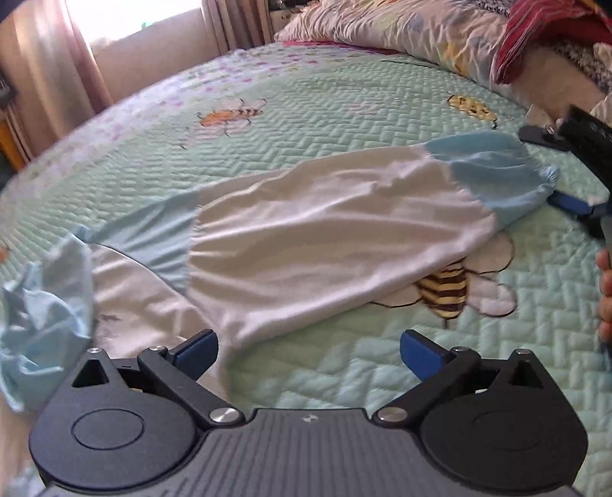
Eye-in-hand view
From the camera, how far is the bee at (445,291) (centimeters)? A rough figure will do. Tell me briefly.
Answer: 18 cm.
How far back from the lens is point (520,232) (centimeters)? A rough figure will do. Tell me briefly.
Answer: It's roughly 20 cm from the lens.
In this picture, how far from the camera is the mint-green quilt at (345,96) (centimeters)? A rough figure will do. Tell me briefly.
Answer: Somewhere near 42 cm.
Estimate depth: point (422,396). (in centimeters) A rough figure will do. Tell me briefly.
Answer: Point (422,396) sits about 7 cm away.
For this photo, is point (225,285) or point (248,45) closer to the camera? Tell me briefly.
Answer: Point (225,285) is closest.
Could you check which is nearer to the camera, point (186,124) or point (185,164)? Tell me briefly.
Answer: Looks like point (185,164).
